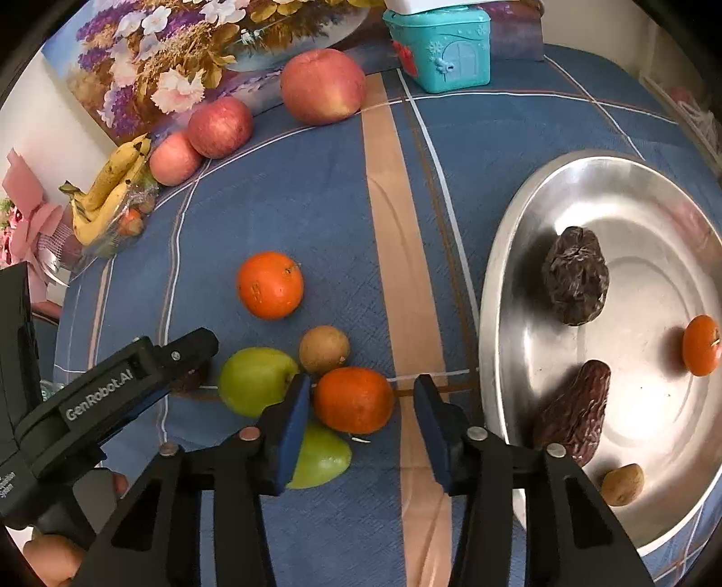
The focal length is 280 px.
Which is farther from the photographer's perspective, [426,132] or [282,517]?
[426,132]

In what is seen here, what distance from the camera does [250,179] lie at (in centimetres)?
21.0

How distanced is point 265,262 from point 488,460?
133mm

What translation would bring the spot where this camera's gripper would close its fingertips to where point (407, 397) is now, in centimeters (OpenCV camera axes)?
(2.2, 0.6, 0.1)

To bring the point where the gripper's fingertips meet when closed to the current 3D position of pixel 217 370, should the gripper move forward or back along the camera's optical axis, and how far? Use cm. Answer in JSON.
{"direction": "forward", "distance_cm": 4.0}

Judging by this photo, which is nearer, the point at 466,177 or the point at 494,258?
the point at 494,258

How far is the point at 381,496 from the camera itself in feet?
0.390

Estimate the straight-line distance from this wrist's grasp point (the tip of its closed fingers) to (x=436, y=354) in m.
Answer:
0.039

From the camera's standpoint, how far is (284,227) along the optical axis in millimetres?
179

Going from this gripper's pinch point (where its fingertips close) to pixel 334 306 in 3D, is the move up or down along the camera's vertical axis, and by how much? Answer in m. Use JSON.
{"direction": "up", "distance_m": 0.039}

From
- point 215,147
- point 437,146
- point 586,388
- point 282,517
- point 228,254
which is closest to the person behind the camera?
point 586,388

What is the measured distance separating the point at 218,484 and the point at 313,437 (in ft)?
0.214

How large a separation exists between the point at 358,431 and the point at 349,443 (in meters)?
0.025

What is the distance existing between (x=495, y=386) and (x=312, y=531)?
0.426 feet

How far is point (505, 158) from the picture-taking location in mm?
142

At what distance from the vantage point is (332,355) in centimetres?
12.9

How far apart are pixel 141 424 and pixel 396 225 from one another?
27.6 centimetres

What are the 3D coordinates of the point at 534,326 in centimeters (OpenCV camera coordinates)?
(8.5, 0.8, 11.6)

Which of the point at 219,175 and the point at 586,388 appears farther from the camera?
the point at 219,175

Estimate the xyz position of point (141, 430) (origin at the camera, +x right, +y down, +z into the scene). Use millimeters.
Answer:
(-207, 114, 182)

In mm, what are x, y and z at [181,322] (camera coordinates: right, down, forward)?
(-146, 10, 194)

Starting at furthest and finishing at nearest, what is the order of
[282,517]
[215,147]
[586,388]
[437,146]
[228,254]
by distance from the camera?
[215,147] > [228,254] > [437,146] > [282,517] > [586,388]

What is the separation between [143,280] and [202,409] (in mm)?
175

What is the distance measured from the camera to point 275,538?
0.125 m

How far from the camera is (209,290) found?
190mm

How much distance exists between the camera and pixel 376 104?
0.641 feet

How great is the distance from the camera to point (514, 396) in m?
0.101
